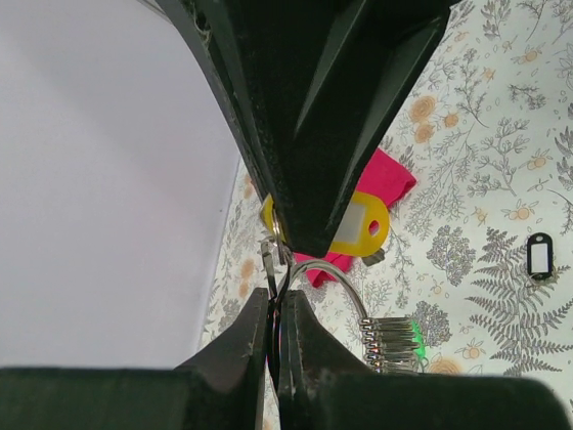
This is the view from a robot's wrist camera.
In a re-render with exponential distance fog, which would show stronger contrast, the black-framed key tag at (539,244) or the yellow key tag at (361,233)?
The yellow key tag
If this photo were cropped to just its left half, would most of the black-framed key tag at (539,244) survive the crop?
No
To give the black-framed key tag at (539,244) more sideways clearance from the yellow key tag at (361,233), which way should the black-framed key tag at (539,244) be slid in the image, right or left?
Right
Advising a photographer using on-camera flash on two matching objects: which risks being overexposed, the yellow key tag at (361,233) or the black-framed key tag at (539,244)?
The yellow key tag
